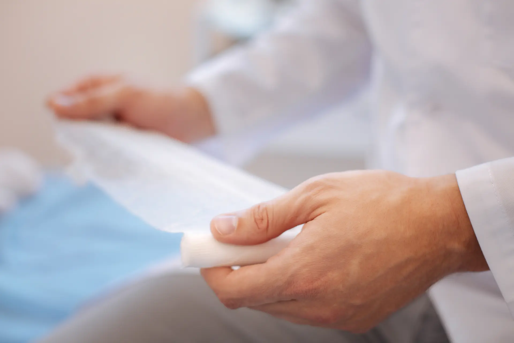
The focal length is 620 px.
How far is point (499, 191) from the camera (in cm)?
38.8
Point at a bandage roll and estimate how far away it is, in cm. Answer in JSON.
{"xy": [225, 252], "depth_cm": 38.0}
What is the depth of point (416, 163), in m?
0.502
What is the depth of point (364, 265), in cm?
37.1
